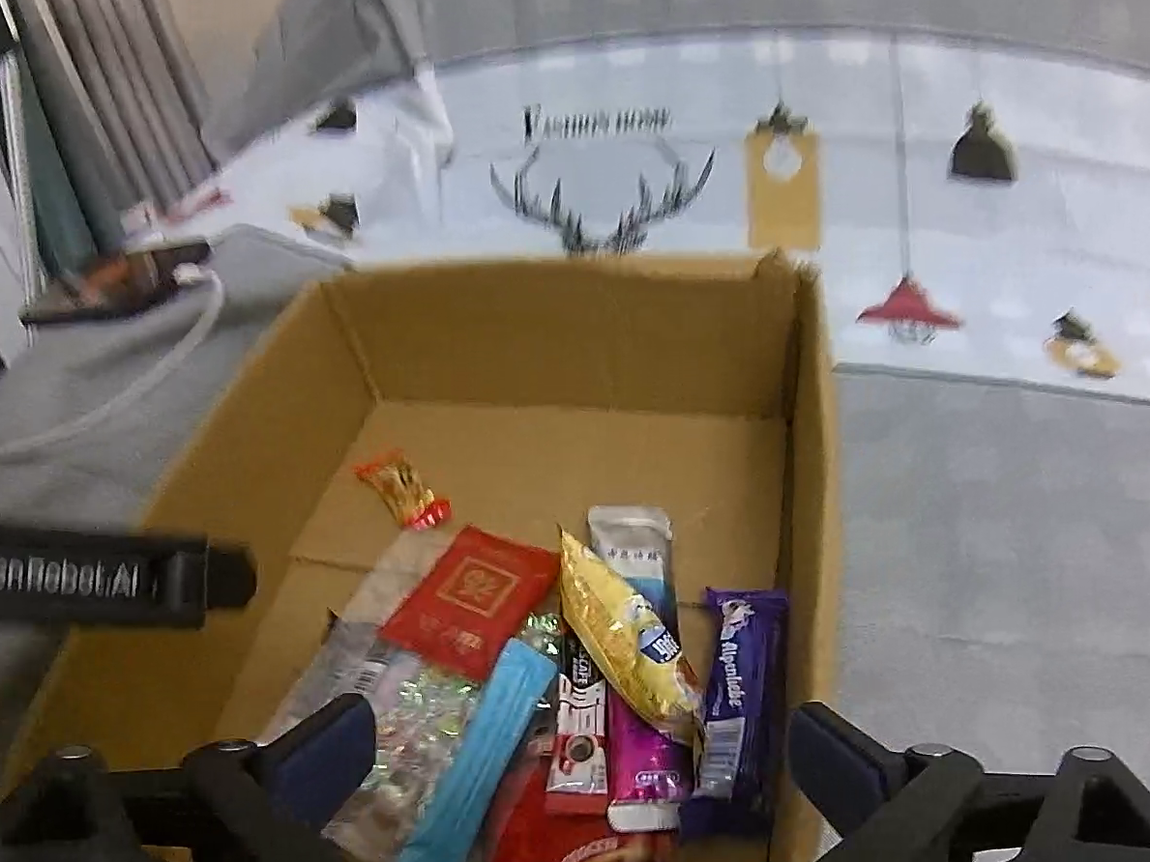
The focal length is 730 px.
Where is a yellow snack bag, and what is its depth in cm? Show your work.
Location: (625, 636)
Opposite edges: (593, 663), (660, 618)
Apparent size = sqrt((660 - 593)^2 + (663 - 618)^2) = 81 px
Actual size ≈ 3.2 cm
Depth = focal length * actual size / apparent size = 730 * 3.2 / 81 = 28.8 cm
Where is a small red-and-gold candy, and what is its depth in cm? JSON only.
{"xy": [402, 491], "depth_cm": 39.2}
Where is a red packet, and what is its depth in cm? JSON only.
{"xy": [470, 597], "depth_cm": 31.7}
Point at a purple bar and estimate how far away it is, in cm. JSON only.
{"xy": [741, 694], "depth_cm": 26.9}
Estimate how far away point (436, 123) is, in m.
0.542
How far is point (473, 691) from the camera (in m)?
0.296
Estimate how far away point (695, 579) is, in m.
0.337
